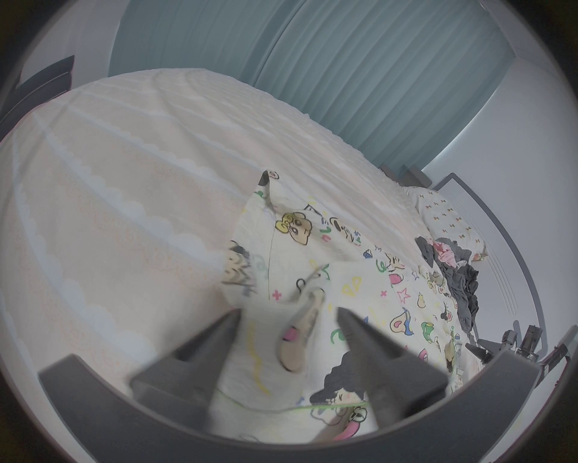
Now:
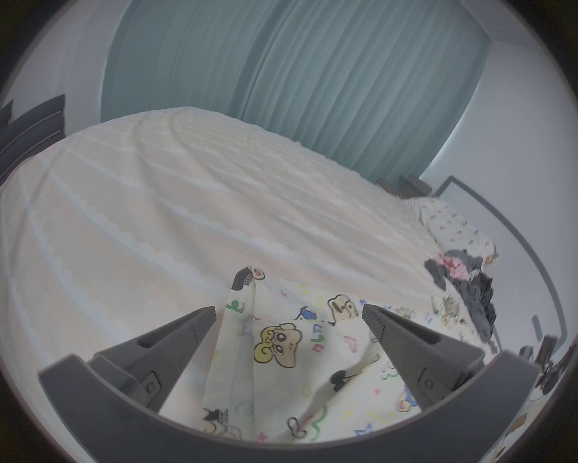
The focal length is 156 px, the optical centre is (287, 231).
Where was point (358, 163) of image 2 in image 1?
[364, 145]
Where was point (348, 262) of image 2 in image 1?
[345, 207]
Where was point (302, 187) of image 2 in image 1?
[309, 146]
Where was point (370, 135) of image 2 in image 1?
[379, 119]
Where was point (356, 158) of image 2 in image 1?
[363, 139]
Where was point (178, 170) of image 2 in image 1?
[198, 111]
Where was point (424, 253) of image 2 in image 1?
[416, 232]
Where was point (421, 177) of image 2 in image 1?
[423, 170]
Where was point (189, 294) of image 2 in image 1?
[206, 190]
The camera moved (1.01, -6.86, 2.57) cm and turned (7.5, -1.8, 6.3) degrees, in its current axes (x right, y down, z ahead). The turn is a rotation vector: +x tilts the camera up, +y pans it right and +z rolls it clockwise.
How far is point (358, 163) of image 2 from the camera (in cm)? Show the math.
In image 1: (364, 145)
Lens distortion: too large to triangulate
Depth ≈ 122.4 cm
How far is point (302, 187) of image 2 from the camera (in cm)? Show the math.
In image 1: (309, 146)
Lens distortion: too large to triangulate
Depth ≈ 38.8 cm
